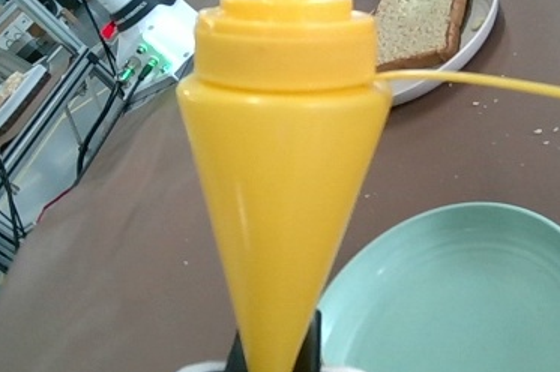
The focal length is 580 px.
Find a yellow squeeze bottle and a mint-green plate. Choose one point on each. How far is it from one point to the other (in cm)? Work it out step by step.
Yellow squeeze bottle: at (284, 107), depth ≈ 10.5 cm
Mint-green plate: at (478, 302), depth ≈ 34.9 cm
Difference across the image ≈ 14.6 cm
Depth difference = 34.9 − 10.5 = 24.4 cm
Straight-line distance = √(difference across the image² + depth difference²) = √(14.6² + 24.4²) = 28.4 cm
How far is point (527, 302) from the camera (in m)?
0.328
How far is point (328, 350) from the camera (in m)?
0.383
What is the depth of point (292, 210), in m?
0.112
